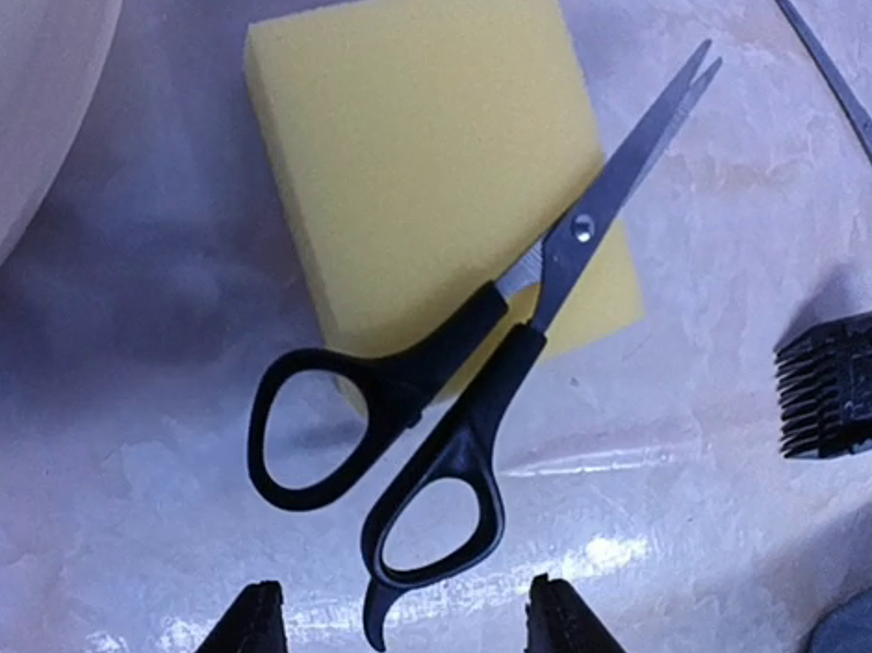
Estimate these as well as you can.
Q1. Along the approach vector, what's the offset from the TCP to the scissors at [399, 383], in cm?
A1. 4.1 cm

